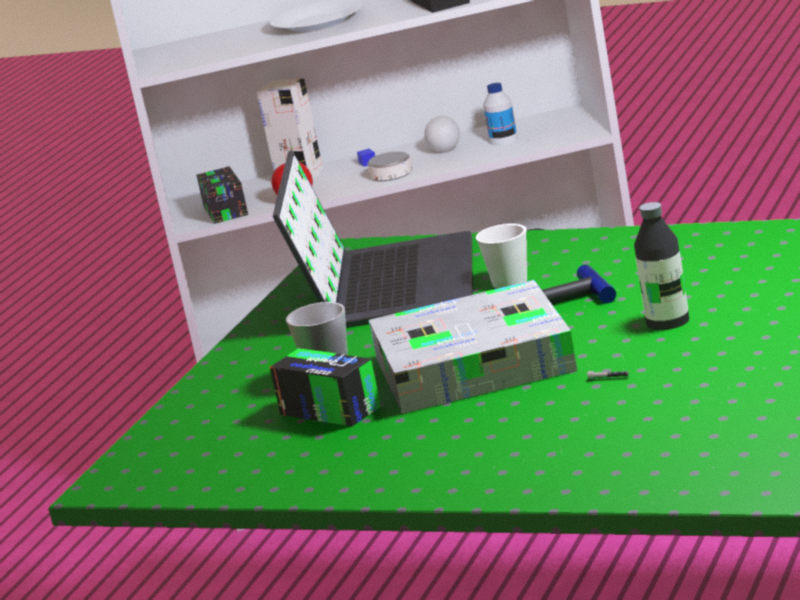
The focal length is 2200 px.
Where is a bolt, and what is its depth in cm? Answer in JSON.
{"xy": [594, 375], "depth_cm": 299.3}
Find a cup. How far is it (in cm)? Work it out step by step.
Position in the image: (504, 254)
Opposite edges: (484, 260), (526, 250)
Apparent span = sqrt((526 - 484)^2 + (260 - 250)^2) = 43 px
Actual span ≈ 6.6 cm
Depth = focal length * actual span / apparent span = 2200 * 6.6 / 43 = 337.7 cm
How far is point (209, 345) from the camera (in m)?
4.551
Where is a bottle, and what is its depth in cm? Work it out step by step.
Position in the image: (660, 271)
Opposite edges: (649, 203), (669, 329)
Apparent span = sqrt((669 - 649)^2 + (329 - 203)^2) = 128 px
Actual span ≈ 18.3 cm
Depth = focal length * actual span / apparent span = 2200 * 18.3 / 128 = 314.5 cm
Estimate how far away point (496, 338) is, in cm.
303.6
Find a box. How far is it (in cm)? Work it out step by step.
Position in the image: (325, 387)
Opposite edges: (272, 380), (377, 394)
Apparent span = sqrt((377 - 272)^2 + (394 - 380)^2) = 106 px
Actual span ≈ 15.1 cm
Depth = focal length * actual span / apparent span = 2200 * 15.1 / 106 = 313.4 cm
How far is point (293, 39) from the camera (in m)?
4.208
